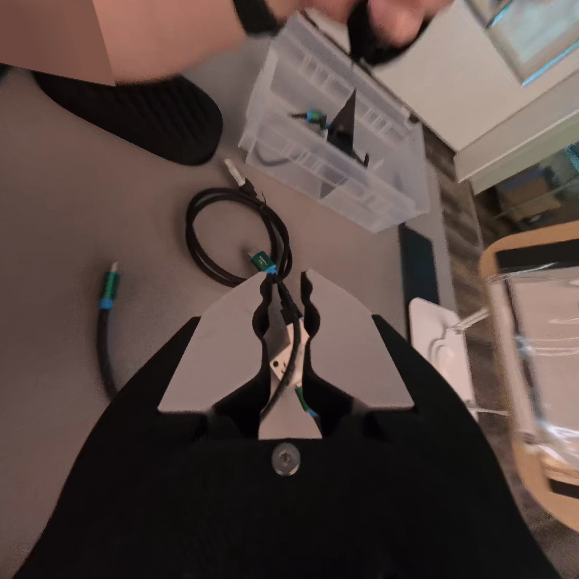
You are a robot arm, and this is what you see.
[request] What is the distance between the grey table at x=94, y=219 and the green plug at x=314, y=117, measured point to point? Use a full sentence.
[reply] The vector from the grey table at x=94, y=219 to the green plug at x=314, y=117 has a length of 38.7 cm.
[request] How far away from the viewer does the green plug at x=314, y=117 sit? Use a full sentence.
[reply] From the lens, the green plug at x=314, y=117 is about 43.3 cm away.
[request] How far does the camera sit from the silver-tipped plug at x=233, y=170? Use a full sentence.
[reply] The range from the camera to the silver-tipped plug at x=233, y=170 is 32.1 cm.
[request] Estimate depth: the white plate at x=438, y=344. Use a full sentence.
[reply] From the viewpoint of this photo, the white plate at x=438, y=344 is 45.3 cm away.
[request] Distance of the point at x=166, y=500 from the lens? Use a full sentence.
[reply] From the viewpoint of this photo, the point at x=166, y=500 is 4.5 cm away.
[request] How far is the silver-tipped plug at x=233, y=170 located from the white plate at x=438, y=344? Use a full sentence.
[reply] Going straight from the silver-tipped plug at x=233, y=170 to the white plate at x=438, y=344 covers 45.8 cm.
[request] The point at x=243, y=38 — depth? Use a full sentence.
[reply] The distance between the lens and the point at x=243, y=38 is 20.9 cm.
